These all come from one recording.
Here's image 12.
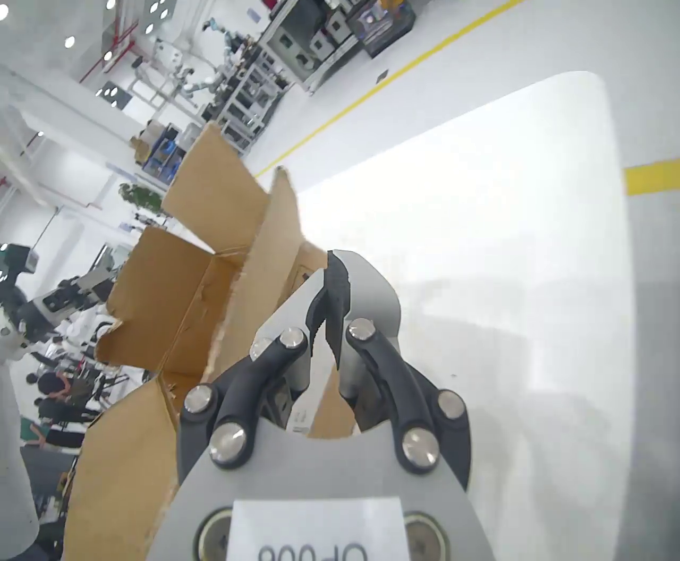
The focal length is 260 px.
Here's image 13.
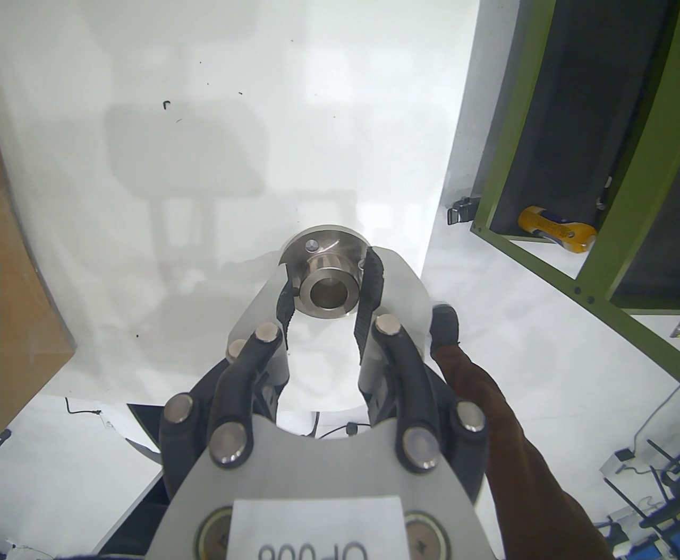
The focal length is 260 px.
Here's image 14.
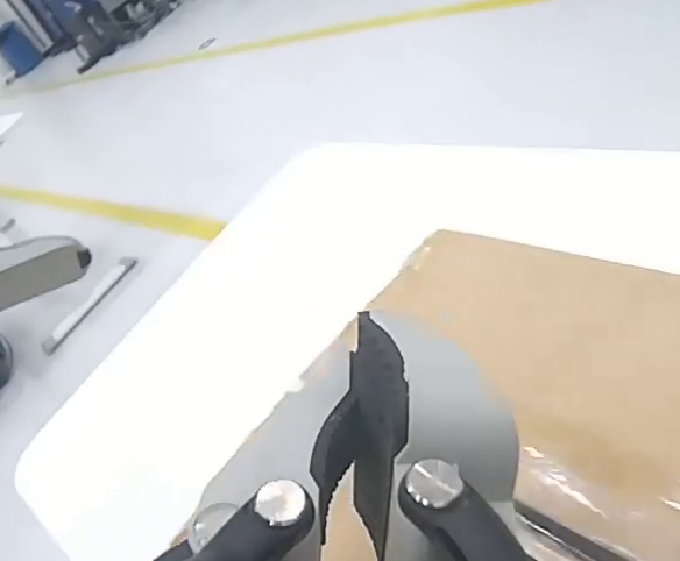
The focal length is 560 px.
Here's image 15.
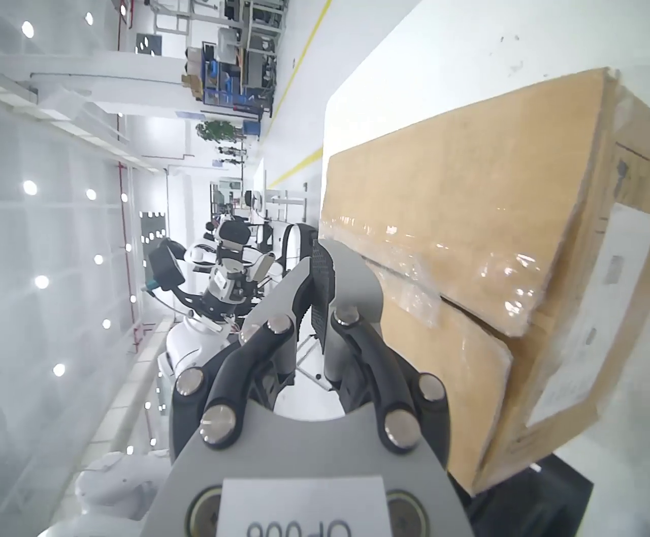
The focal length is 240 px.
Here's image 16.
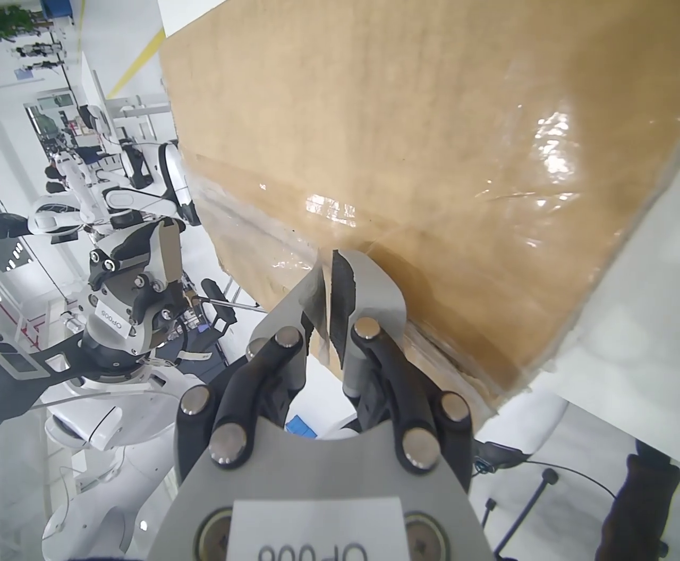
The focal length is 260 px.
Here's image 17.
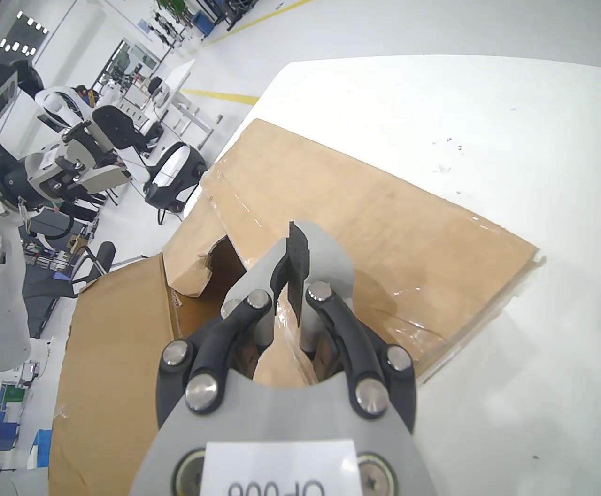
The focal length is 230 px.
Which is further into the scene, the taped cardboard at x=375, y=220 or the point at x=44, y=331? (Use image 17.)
The point at x=44, y=331 is more distant.

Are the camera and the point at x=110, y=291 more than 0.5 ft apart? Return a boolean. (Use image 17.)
True

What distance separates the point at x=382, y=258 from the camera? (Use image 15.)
Approximately 0.7 ft.

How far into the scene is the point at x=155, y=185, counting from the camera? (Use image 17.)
I'd estimate 6.6 ft.

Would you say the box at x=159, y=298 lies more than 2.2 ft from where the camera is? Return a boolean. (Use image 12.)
False

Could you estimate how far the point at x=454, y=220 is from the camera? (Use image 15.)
Its depth is about 0.5 ft.

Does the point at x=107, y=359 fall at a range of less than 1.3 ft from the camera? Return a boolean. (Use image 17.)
True

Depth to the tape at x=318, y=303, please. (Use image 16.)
0.4 ft or so.

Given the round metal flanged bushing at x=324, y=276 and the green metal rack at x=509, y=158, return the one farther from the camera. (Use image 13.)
The green metal rack is deeper.

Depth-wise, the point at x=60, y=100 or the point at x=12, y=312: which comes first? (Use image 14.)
Should be the point at x=12, y=312.

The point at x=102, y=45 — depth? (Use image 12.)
The point at x=102, y=45 sits about 16.0 ft away.

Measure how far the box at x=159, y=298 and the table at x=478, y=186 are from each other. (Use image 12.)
Close to 1.7 ft.

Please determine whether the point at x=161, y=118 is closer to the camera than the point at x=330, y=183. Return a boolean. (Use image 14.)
False

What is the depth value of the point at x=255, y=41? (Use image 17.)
The depth is 9.8 ft.

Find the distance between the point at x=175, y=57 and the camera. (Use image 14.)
Looks like 13.7 ft.

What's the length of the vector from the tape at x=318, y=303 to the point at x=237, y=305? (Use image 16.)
They're about 6.9 ft apart.

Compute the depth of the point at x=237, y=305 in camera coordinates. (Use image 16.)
6.7 ft, roughly.

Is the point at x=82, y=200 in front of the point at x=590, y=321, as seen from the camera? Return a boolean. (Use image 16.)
False

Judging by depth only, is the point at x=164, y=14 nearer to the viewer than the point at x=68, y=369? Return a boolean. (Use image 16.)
False

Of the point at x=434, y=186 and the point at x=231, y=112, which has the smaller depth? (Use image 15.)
The point at x=434, y=186 is nearer.

